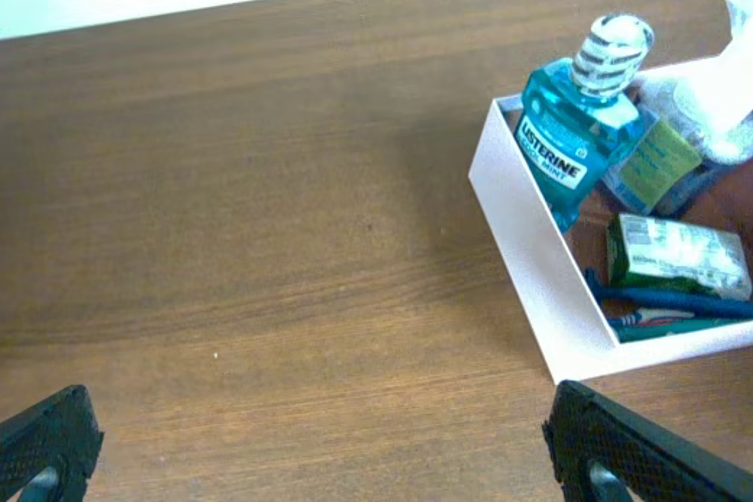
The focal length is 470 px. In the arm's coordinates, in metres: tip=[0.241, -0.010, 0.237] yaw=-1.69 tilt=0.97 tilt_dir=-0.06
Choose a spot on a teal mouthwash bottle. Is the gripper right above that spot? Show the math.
Teal mouthwash bottle: at (580, 125)
Where the gripper would land: (352, 477)
Error right in the picture ≈ 0.145 m
Error up in the picture ≈ 0.185 m
Picture right, in the arm's axes = (cos(yaw), sin(yaw)) = (cos(-1.69), sin(-1.69)) = (-0.119, -0.993)
Picture up, in the arm's axes = (-sin(yaw), cos(yaw)) = (0.993, -0.119)
Move = error right * picture right + error up * picture up = 0.145 * (-0.119, -0.993) + 0.185 * (0.993, -0.119) = (0.166, -0.166) m
New position = tip + move = (0.241, -0.010) + (0.166, -0.166) = (0.407, -0.176) m
Distance to move = sqrt(0.166^2 + (-0.166)^2) = 0.235 m
Lined up (within 0.02 m)? 0.235 >= 0.02, so no
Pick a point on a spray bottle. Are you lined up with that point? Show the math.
Spray bottle: at (703, 139)
Where the gripper would land: (352, 477)
Error right in the picture ≈ 0.234 m
Error up in the picture ≈ 0.190 m
Picture right, in the arm's axes = (cos(yaw), sin(yaw)) = (cos(-1.69), sin(-1.69)) = (-0.119, -0.993)
Picture up, in the arm's axes = (-sin(yaw), cos(yaw)) = (0.993, -0.119)
Move = error right * picture right + error up * picture up = 0.234 * (-0.119, -0.993) + 0.190 * (0.993, -0.119) = (0.161, -0.255) m
New position = tip + move = (0.241, -0.010) + (0.161, -0.255) = (0.402, -0.265) m
Distance to move = sqrt(0.161^2 + (-0.255)^2) = 0.302 m
Lined up (within 0.02 m)? 0.302 >= 0.02, so no
